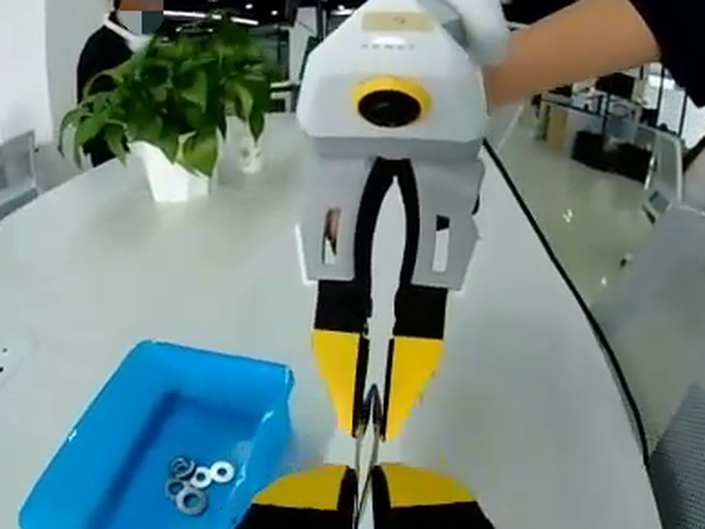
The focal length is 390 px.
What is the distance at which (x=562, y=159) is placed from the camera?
4.839 meters

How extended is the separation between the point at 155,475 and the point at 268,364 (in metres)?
0.111

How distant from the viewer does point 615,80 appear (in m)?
4.058

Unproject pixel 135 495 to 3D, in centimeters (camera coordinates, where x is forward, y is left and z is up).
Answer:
(18.3, 14.1, -14.4)

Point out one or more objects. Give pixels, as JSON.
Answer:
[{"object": "person", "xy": [111, 60]}]

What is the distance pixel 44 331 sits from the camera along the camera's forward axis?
319 mm

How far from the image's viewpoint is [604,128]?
14.498 feet

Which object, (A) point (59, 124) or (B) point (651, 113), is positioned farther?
(B) point (651, 113)

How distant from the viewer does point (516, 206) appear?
0.641 metres

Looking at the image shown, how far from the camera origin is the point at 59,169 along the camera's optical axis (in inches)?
84.88

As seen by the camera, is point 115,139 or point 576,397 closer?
point 576,397

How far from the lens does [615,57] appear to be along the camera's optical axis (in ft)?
0.614

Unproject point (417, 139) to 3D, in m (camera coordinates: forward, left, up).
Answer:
(0.151, -0.026, 0.052)

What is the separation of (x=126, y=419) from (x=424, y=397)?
0.218 m

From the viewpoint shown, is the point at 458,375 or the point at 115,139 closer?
the point at 458,375

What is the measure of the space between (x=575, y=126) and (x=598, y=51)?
18.866 feet

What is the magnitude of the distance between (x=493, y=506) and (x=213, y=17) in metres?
0.728

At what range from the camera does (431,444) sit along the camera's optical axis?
234 millimetres
